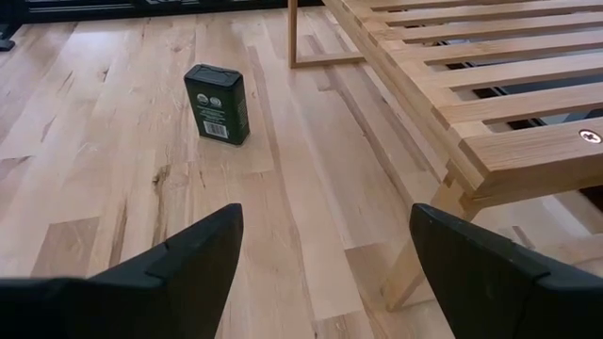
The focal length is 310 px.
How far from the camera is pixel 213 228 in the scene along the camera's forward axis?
82mm

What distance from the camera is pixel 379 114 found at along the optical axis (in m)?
0.410

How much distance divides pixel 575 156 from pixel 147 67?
1.757ft

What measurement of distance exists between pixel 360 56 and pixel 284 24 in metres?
0.196

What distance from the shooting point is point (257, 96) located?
436 millimetres

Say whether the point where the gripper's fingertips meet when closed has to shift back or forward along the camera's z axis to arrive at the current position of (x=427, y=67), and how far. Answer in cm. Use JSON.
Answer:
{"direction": "forward", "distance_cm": 5.8}

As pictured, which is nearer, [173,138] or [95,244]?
[95,244]

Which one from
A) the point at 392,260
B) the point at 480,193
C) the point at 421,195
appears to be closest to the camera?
the point at 480,193

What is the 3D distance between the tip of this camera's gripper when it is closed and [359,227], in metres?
0.196

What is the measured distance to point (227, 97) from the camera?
0.323 m

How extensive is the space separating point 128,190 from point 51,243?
0.078 m

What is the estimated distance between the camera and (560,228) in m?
0.309

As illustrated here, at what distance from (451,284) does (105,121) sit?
0.442 metres

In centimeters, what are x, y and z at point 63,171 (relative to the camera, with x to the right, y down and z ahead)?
(-26.2, 0.4, 33.7)

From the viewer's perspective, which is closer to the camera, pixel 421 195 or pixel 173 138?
pixel 421 195

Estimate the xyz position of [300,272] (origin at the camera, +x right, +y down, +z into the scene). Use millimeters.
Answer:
(0, 89, 263)

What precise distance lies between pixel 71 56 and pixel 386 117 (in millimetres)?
528

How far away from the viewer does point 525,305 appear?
6.1 centimetres

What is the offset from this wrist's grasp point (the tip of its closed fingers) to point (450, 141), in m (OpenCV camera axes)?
(0.056, -0.030, 0.025)

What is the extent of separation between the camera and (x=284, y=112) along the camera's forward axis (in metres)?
0.411

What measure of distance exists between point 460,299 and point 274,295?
0.193m

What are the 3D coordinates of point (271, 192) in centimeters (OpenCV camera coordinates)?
(-2.9, 2.5, 31.9)

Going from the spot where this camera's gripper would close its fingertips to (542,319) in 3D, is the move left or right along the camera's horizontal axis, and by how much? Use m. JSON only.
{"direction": "right", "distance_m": 0.035}

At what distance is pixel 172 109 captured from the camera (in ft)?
1.359

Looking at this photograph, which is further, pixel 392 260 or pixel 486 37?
pixel 392 260

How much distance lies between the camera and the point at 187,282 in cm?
6.3

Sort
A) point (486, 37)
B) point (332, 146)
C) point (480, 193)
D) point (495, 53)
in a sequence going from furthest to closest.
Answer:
point (332, 146)
point (486, 37)
point (495, 53)
point (480, 193)
